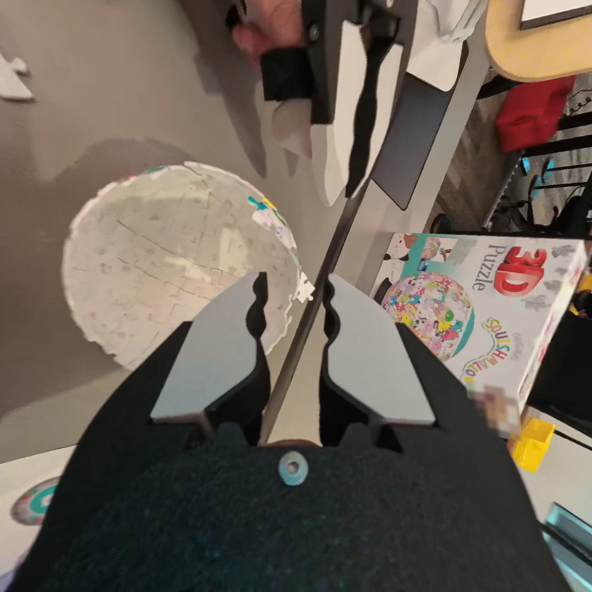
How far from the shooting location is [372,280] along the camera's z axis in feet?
1.222

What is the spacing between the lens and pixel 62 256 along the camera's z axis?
17.1 centimetres

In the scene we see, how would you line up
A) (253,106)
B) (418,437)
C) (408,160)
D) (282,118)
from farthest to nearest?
(408,160) → (253,106) → (282,118) → (418,437)

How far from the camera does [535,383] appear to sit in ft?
3.600

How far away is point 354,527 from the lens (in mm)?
42

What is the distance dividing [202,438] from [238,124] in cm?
24.0

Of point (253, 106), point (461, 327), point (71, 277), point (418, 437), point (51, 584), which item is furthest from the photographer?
point (461, 327)

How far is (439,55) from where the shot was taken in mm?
329

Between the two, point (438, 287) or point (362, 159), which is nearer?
point (362, 159)

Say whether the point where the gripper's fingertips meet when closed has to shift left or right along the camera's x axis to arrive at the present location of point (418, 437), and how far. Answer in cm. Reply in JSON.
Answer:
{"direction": "right", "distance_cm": 2.9}

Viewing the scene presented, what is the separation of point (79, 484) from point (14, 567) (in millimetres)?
293

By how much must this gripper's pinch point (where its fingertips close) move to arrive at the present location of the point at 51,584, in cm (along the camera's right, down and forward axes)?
(-3.5, 5.2, -10.7)

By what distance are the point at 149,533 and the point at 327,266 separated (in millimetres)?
291

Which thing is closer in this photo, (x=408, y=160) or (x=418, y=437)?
(x=418, y=437)

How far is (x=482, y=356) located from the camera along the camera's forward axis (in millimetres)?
252

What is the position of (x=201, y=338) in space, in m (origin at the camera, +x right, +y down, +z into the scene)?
(-0.032, 0.014, 0.084)

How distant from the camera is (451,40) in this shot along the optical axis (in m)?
0.318

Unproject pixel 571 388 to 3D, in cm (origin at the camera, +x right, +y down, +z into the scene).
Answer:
(109.1, 36.7, 98.3)

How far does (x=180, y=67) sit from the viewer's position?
18.3cm

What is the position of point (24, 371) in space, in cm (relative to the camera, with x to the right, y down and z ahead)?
(-18.9, 5.2, 17.3)

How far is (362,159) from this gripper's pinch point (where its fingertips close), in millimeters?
111

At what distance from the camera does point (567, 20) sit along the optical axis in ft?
0.594

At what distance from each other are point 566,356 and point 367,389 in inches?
57.75

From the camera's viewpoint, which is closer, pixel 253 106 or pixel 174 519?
pixel 174 519

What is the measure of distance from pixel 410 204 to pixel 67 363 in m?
0.440

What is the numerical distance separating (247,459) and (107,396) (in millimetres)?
221

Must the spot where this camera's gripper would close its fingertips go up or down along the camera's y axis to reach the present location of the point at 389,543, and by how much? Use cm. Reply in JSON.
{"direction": "down", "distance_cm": 5.0}
